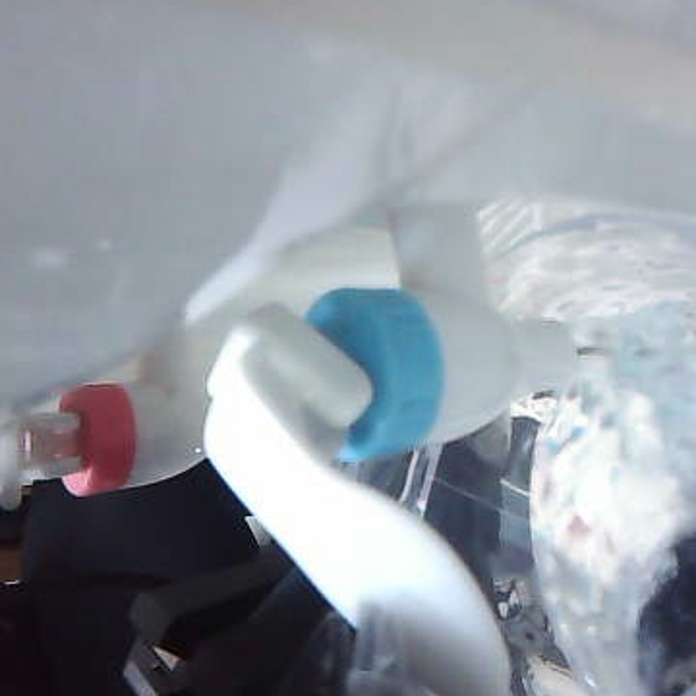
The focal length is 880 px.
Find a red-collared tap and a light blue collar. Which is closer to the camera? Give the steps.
Red-collared tap: at (95, 435), depth ≈ 20.0 cm
Light blue collar: at (379, 370), depth ≈ 12.0 cm
Compare the depths: 12.0 < 20.0
Closer to the camera: light blue collar
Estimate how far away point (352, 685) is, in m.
0.081
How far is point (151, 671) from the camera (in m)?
0.173
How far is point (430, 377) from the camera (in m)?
0.124
